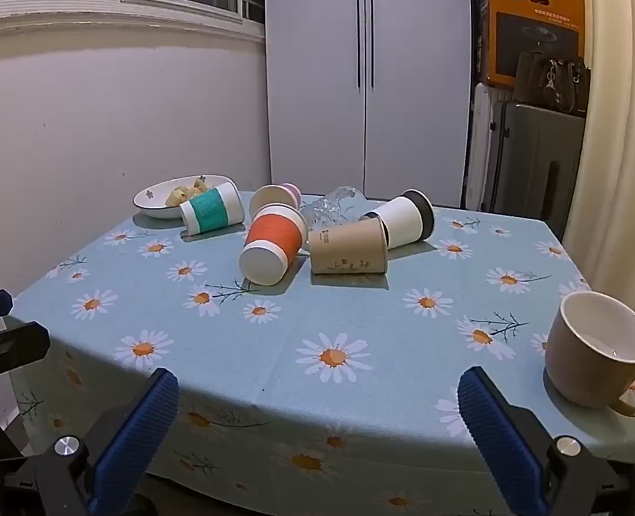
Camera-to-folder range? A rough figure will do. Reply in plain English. I can't find the folder in this picture.
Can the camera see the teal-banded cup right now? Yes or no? Yes
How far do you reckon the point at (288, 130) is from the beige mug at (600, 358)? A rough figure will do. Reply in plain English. 1768 mm or so.
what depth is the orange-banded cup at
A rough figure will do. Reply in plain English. The orange-banded cup sits about 398 mm away.
